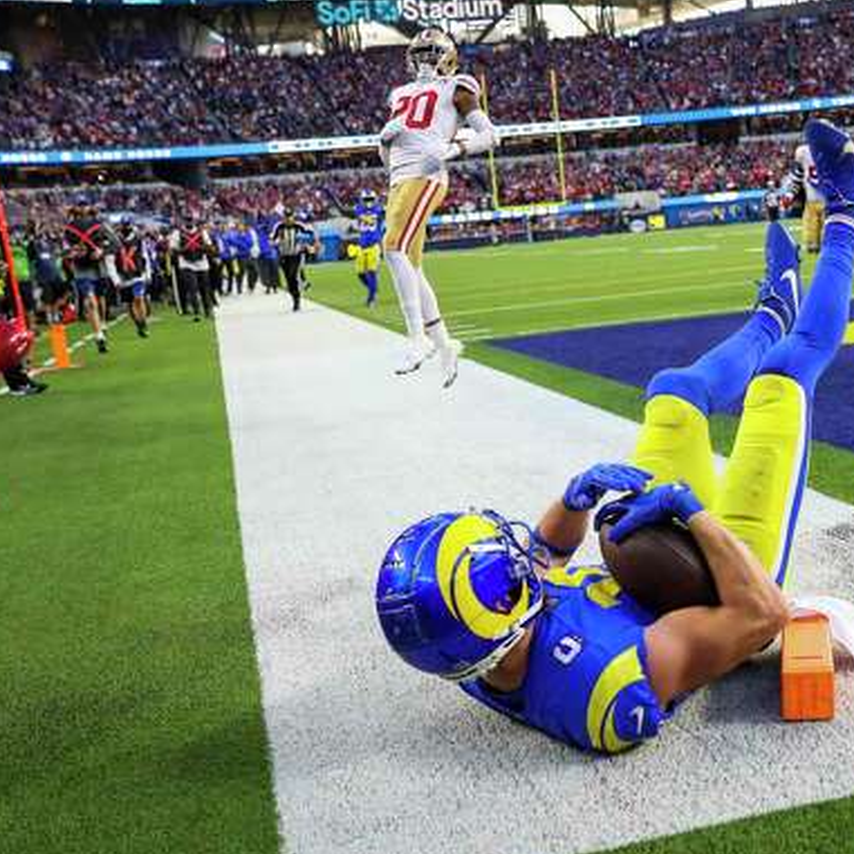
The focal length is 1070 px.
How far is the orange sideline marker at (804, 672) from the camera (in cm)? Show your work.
Opposite edges: (808, 610), (807, 721)
Actual size across the view ~ 28.3 cm
Size in pixels = sqrt((808 - 807)**2 + (721 - 610)**2) = 111 px
Distance from the camera = focal length * actual size / size in pixels = 1070 * 28.3 / 111 = 272.8 cm
